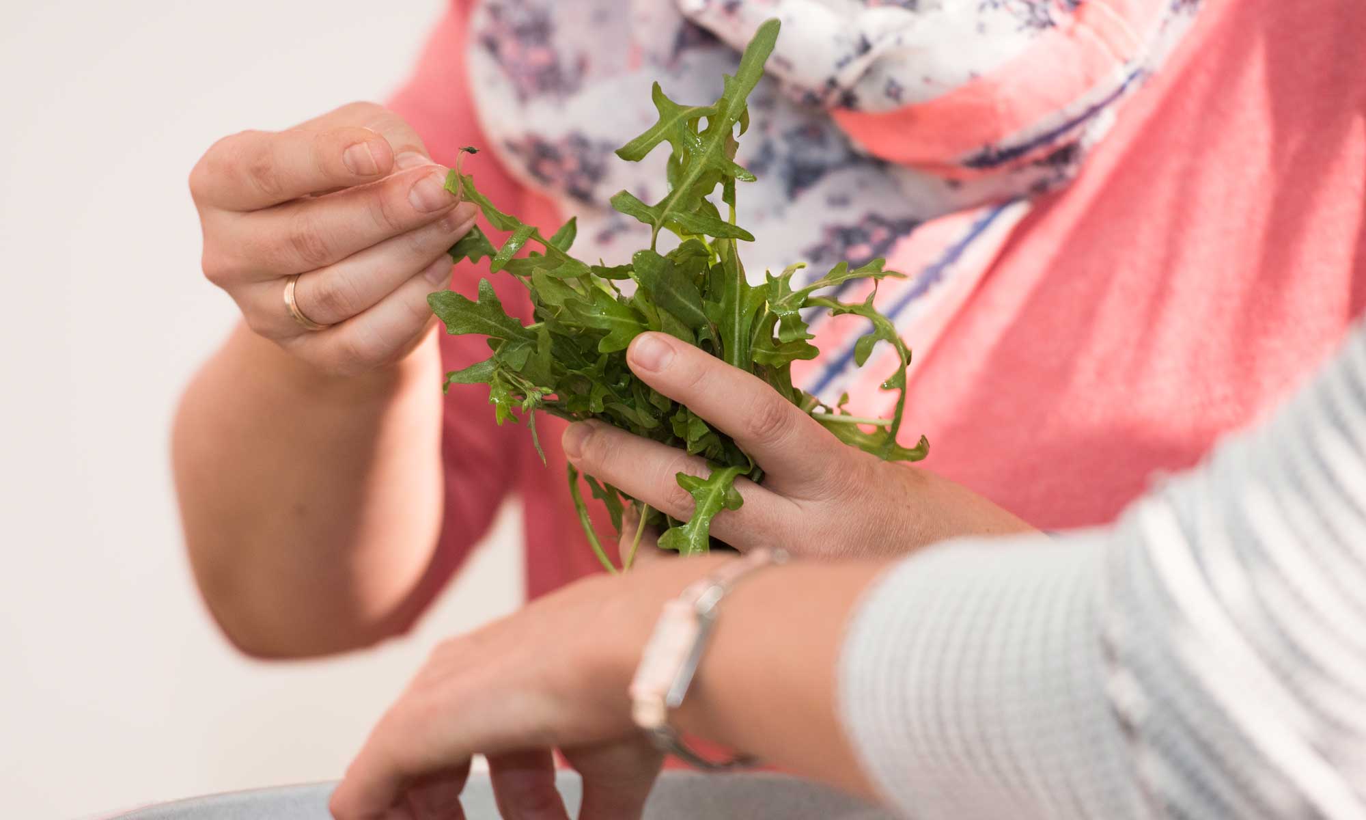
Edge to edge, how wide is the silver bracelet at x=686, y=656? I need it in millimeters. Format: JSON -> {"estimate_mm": 63}
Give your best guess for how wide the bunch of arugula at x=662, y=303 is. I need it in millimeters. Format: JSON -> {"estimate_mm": 179}
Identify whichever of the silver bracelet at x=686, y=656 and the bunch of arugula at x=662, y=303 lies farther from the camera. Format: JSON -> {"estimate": "bunch of arugula"}
